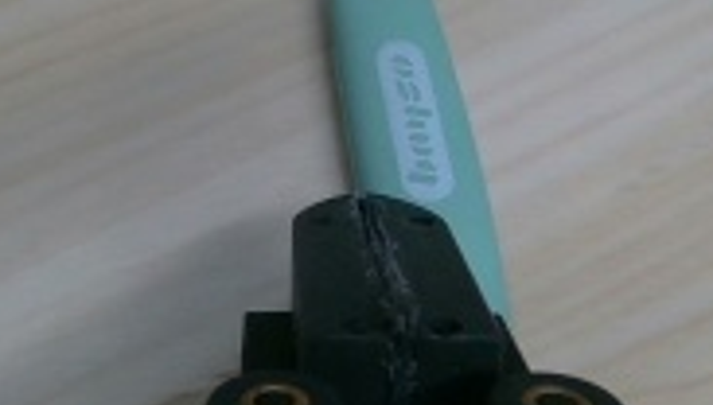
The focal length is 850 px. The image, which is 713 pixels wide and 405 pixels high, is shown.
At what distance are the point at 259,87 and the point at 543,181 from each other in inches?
1.74

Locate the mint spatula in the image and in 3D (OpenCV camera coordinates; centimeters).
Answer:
(411,130), at (0.7, -0.9, 11.0)

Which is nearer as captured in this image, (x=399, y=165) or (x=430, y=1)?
(x=399, y=165)

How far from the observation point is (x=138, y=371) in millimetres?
109

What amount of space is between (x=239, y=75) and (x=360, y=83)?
1.8 cm

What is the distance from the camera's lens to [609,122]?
132 mm

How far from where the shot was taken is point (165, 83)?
12.5 cm

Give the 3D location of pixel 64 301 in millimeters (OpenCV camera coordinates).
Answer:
(-39, 13, 111)

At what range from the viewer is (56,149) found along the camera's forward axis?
0.119 metres

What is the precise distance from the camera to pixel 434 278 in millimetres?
85

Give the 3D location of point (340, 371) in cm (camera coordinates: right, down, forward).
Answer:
(-0.2, 1.5, 7.7)

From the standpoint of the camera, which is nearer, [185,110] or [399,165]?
[399,165]

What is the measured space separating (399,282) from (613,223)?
5.3 centimetres

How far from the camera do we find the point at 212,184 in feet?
0.393

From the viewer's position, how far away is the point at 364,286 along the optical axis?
84mm

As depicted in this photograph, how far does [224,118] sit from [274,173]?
1.1 cm

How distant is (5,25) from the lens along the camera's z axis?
4.93 inches
